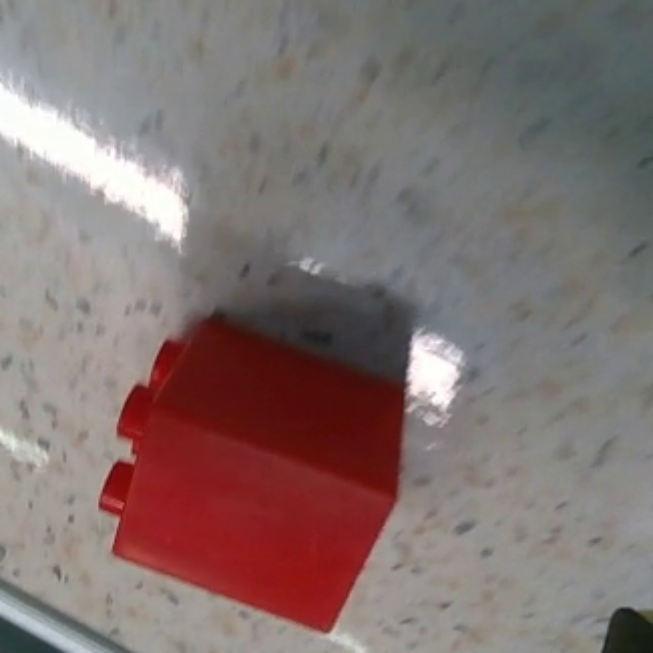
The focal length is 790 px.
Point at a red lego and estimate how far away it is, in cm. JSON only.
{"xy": [256, 495], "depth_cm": 11.7}
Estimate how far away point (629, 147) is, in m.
0.114
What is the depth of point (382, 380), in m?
0.139
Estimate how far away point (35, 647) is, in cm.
21.2
